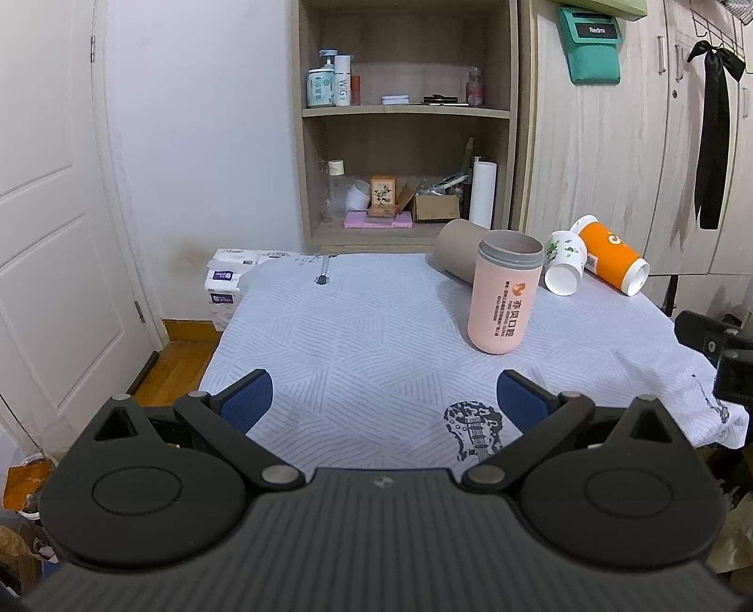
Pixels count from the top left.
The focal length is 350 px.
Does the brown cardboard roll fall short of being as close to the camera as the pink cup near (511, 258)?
Yes
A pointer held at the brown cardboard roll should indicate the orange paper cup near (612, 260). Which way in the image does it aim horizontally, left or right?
Right
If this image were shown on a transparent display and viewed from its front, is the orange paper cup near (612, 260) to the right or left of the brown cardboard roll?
Right
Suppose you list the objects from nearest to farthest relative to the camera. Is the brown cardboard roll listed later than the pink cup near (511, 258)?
Yes
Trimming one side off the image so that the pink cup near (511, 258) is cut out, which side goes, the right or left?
Right
